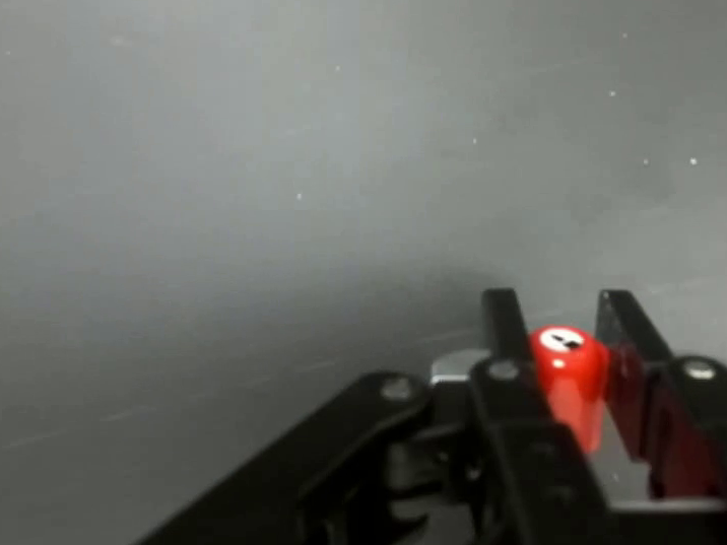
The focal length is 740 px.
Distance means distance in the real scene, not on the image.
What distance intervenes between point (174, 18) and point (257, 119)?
0.036 meters

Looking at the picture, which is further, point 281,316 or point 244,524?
point 281,316

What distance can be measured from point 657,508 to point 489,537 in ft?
0.074

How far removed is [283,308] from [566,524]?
0.142 metres

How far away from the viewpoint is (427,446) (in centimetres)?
11.8

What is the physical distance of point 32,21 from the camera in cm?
21.6

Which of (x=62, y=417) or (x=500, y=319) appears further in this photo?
(x=62, y=417)

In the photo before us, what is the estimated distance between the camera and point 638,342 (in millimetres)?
138

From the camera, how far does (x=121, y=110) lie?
0.216 metres

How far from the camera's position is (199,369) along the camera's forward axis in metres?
0.219

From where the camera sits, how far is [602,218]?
21.0 cm

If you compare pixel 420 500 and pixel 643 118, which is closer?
pixel 420 500

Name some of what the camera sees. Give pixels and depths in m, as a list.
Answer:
- red pen [575, 383]: 0.157 m

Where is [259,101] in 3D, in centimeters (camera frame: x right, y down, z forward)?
(-2.9, -4.9, 21.4)

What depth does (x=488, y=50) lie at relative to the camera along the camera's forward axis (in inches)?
8.26

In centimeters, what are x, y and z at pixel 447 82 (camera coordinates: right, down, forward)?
(2.4, -5.5, 21.1)

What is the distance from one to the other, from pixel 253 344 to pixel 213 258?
0.027 m

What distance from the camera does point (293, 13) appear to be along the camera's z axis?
0.212 metres
